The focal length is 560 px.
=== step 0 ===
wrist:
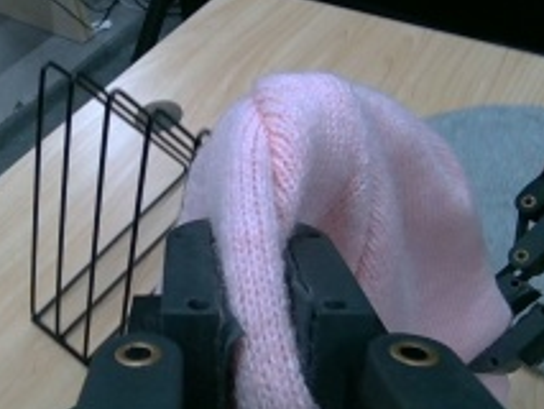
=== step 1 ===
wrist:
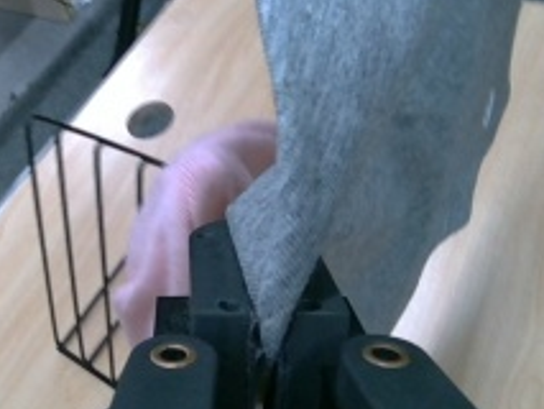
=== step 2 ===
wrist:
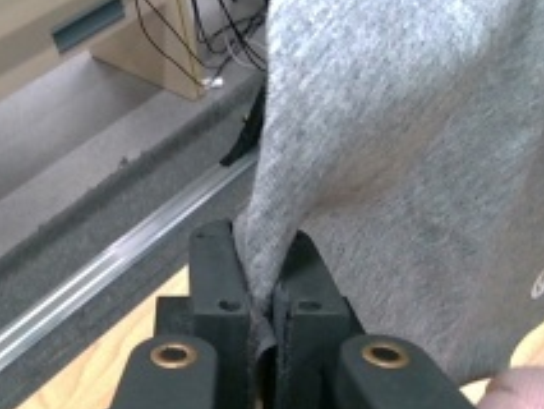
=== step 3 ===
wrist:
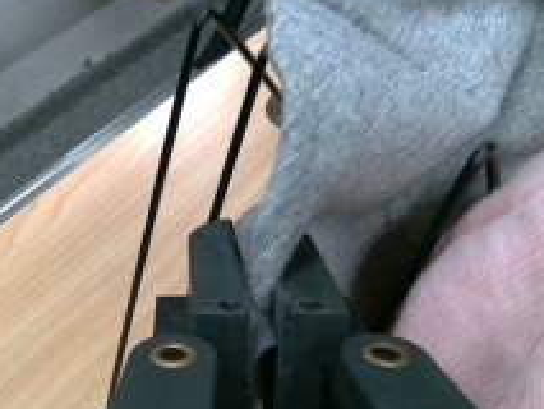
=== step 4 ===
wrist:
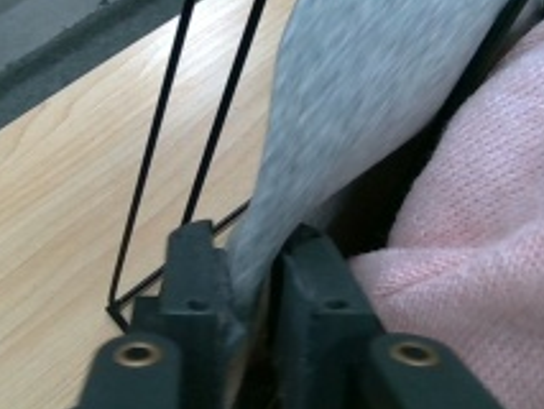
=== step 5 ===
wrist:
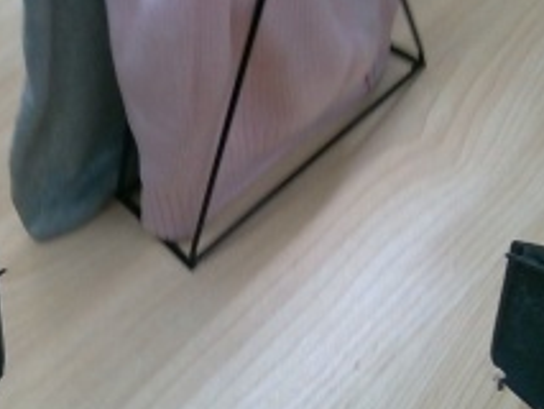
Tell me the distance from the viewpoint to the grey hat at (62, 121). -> 24.6 centimetres
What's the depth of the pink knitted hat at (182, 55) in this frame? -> 20.1 centimetres
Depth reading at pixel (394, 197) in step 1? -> 15.2 centimetres
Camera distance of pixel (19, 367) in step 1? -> 41.6 centimetres
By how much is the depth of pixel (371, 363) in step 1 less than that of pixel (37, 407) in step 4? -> 16.2 centimetres
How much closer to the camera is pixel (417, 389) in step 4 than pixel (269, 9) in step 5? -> 15.6 centimetres
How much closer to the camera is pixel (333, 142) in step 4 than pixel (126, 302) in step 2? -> 109.0 centimetres
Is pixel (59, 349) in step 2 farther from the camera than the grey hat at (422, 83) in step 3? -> yes
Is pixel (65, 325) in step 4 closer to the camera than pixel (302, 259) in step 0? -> no
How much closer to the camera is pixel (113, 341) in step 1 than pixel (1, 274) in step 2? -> 83.4 centimetres
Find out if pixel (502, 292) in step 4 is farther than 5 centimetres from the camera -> yes
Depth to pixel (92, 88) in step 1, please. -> 147.4 centimetres
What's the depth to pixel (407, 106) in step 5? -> 34.0 centimetres
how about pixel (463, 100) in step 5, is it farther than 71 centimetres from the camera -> no
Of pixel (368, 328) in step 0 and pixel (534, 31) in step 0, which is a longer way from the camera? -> pixel (534, 31) in step 0
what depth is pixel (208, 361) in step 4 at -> 7.6 centimetres
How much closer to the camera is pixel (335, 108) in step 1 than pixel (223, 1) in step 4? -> 31.8 centimetres
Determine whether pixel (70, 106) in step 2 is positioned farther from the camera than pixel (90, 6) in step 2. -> yes
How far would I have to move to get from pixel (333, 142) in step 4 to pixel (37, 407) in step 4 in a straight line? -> 21.1 centimetres
